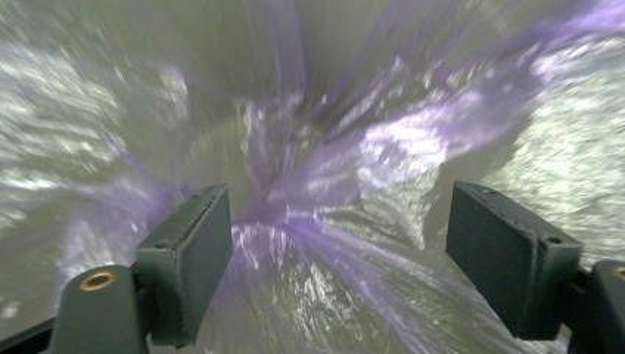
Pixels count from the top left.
Is it more than 10 centimetres from the camera to the spot at pixel (500, 239)?
Answer:
no
The spot at pixel (491, 278) is how far from the camera?
Answer:
about 8.0 centimetres
How far is the spot at pixel (522, 288) away from the spot at pixel (500, 239)?
Answer:
about 1.2 centimetres
From the spot at pixel (177, 279), how far is the spot at pixel (552, 288)?
Answer:
about 7.7 centimetres
How far is the spot at pixel (491, 278) located from the spot at pixel (373, 18)?
Answer:
about 11.2 centimetres
